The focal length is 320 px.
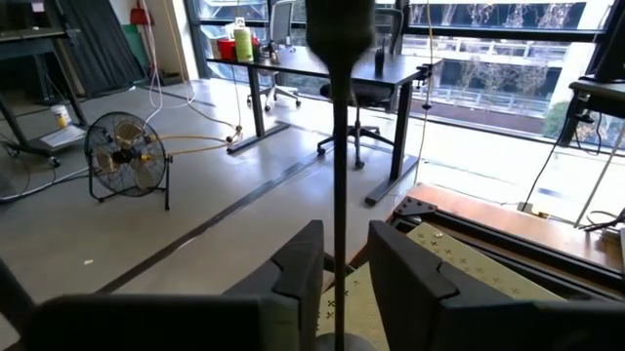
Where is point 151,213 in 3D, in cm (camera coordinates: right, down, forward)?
(-104.8, 22.1, 201.5)

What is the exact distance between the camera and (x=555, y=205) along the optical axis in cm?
199.8

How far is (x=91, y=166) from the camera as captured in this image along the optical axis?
206.4cm

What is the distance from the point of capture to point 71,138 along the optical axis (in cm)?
267.9

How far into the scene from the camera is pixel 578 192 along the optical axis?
2099mm

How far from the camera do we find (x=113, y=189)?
2.090 metres

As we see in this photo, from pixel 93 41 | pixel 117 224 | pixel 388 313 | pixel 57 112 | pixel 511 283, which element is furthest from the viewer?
pixel 93 41

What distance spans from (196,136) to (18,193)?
1.366m

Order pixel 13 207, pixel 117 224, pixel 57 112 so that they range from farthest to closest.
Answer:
pixel 57 112, pixel 13 207, pixel 117 224

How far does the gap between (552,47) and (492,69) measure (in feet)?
1.420

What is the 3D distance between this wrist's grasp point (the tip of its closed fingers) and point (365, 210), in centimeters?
190.8

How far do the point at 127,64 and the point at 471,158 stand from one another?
4.576m

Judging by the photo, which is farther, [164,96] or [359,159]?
[164,96]

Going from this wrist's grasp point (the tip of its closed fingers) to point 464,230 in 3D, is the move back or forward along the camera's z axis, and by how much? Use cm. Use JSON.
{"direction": "forward", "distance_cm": 42.6}

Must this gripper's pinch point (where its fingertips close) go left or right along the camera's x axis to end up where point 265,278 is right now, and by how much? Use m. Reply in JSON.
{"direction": "left", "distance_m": 0.020}

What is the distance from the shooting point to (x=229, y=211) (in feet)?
6.667

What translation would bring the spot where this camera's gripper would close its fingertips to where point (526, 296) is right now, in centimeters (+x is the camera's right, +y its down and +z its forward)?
(16.9, 8.1, 15.5)

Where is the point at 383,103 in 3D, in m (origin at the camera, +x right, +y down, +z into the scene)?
(0.489, -0.540, 2.277)

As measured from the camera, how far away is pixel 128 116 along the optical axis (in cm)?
191.8

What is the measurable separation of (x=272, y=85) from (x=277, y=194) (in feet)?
6.334

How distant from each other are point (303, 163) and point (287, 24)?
5.378ft

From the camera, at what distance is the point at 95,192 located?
87.07 inches

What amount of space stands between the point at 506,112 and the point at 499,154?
535mm

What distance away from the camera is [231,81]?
4623 millimetres

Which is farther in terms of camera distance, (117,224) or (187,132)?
(187,132)

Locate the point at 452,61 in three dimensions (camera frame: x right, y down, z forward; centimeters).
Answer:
(126.6, -108.0, 290.1)

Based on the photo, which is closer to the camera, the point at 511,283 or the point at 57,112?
the point at 511,283
